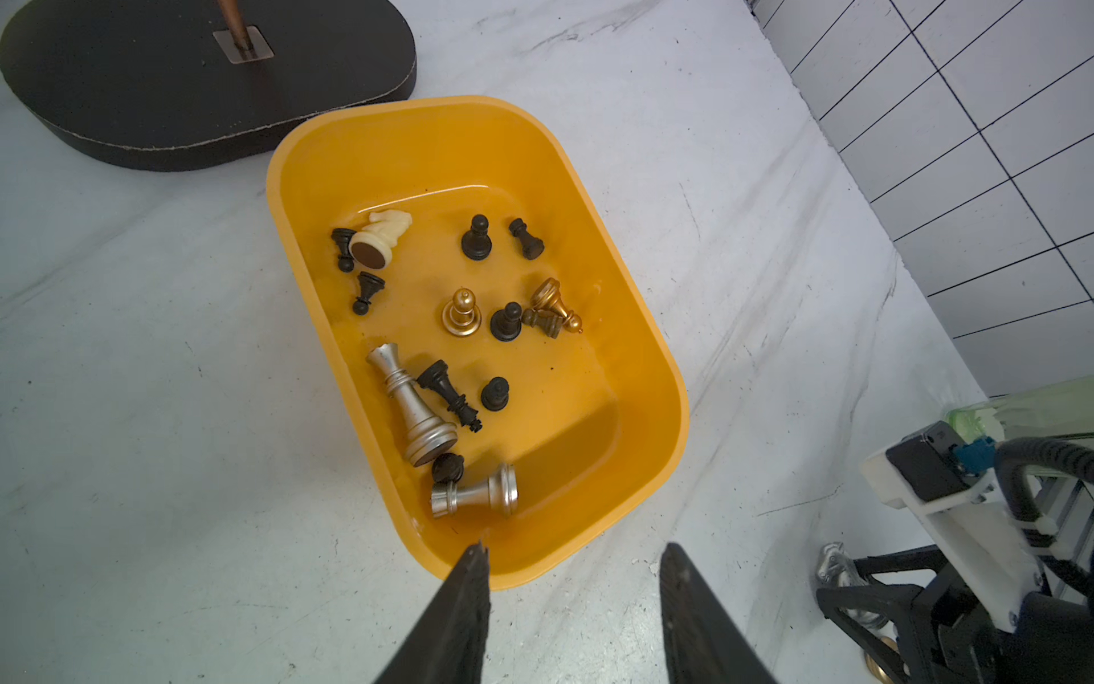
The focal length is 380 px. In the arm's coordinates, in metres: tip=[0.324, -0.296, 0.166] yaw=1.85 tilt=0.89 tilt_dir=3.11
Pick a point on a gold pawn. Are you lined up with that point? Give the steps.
Gold pawn: at (461, 317)
Spot straight below the gripper: (477, 525)
Offset right in the picture ≈ -0.020 m
Offset up in the picture ≈ 0.113 m
Picture right, in the arm's axes = (cos(yaw), sin(yaw)) = (cos(1.85), sin(1.85)) = (-0.276, 0.961)
Picture up, in the arm's axes = (-sin(yaw), cos(yaw)) = (-0.961, -0.276)
Move = offset right × picture right + offset up × picture up = -0.020 × (-0.276, 0.961) + 0.113 × (-0.961, -0.276) = (-0.103, -0.050) m
Goal = tip + move = (0.324, -0.296) + (-0.103, -0.050) = (0.221, -0.346) m
Distance to move = √((-0.103)² + (-0.050)²) = 0.114 m
Lined up (within 0.02 m)? 0.114 ≥ 0.02, so no
